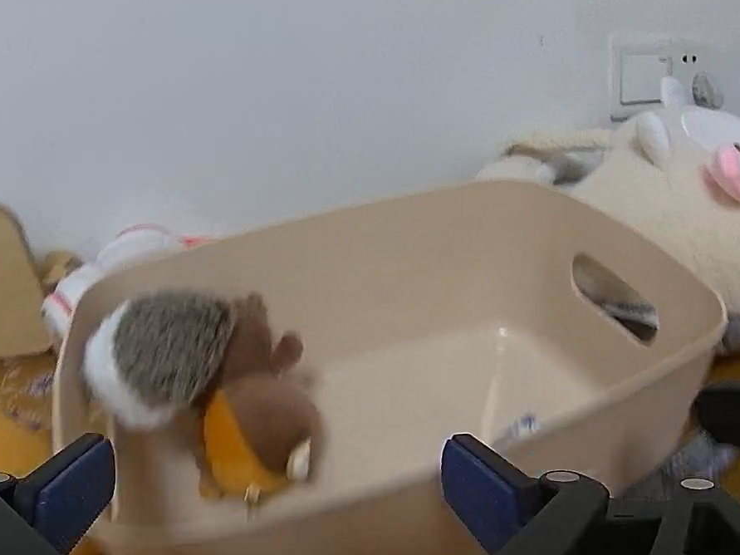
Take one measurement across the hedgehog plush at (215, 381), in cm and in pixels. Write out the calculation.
Physical size ≈ 12.7 cm
Edge pixels: (121, 304), (310, 459)
Size in pixels = √((310 - 121)² + (459 - 304)²) = 244 px
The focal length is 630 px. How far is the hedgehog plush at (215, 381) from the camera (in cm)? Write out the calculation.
Distance = focal length · physical size / size in pixels = 630 · 12.7 / 244 = 32.8 cm
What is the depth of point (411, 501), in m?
0.206
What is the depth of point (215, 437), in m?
0.326
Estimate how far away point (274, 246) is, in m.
0.386
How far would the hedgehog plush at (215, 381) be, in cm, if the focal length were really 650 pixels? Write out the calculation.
Distance = focal length · physical size / size in pixels = 650 · 12.7 / 244 = 33.8 cm
